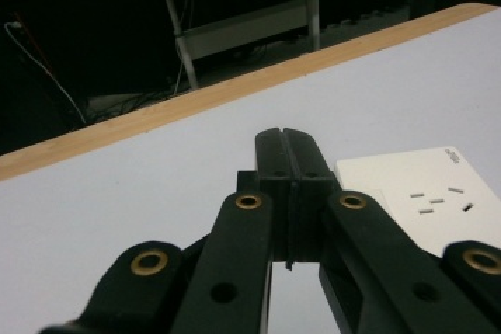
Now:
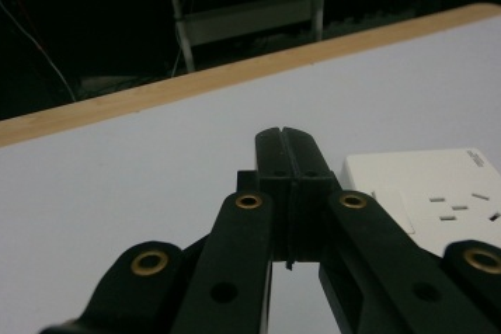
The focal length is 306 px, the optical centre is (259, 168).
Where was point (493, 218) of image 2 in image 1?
[466, 208]
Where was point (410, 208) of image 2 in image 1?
[393, 204]
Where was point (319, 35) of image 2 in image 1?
[316, 40]
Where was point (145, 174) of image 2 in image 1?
[157, 189]
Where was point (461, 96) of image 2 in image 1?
[445, 96]
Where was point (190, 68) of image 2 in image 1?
[192, 81]
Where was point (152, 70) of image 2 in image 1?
[156, 86]
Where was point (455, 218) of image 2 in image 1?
[432, 210]
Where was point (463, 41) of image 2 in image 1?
[448, 42]
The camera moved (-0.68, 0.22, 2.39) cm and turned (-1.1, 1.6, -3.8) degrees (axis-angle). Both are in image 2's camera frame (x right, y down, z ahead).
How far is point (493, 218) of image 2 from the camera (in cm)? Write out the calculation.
Match in image 1: (466, 208)
Lens distortion: small
With the camera's turn undone = (466, 208) rotated by (1.1, -1.6, 3.8) degrees = (450, 214)
Disparity in x = 450 − 493 = -43 px
Pixels from centre = 450 − 259 = 191 px
Depth = (focal length × move right − pixels from centre × move ahead) / disparity = (306 × (-0.68) − 191 × 2.39) / (-43) = (-208.08 − 456.49) / (-43) = -664.57 / (-43) = 15.5 cm
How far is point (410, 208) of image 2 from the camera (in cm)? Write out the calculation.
Match in image 1: (393, 204)
Lens distortion: small
With the camera's turn undone = (393, 204) rotated by (1.1, -1.6, 3.8) degrees = (380, 206)
Disparity in x = 380 − 410 = -30 px
Pixels from centre = 380 − 259 = 121 px
Depth = (focal length × move right − pixels from centre × move ahead) / disparity = (306 × (-0.68) − 121 × 2.39) / (-30) = (-208.08 − 289.19) / (-30) = -497.27 / (-30) = 16.6 cm
